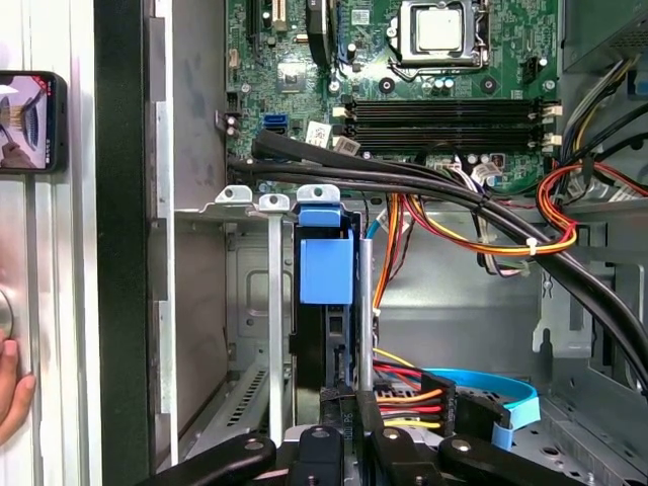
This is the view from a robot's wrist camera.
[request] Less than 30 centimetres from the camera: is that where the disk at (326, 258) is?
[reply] yes
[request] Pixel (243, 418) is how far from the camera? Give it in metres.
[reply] 0.219 metres
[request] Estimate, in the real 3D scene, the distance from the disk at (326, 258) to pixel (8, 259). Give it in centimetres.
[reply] 31.7 centimetres
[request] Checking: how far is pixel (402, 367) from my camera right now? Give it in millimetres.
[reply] 192 millimetres
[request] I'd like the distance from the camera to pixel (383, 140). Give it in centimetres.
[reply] 29.2 centimetres
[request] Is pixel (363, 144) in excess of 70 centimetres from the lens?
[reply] no
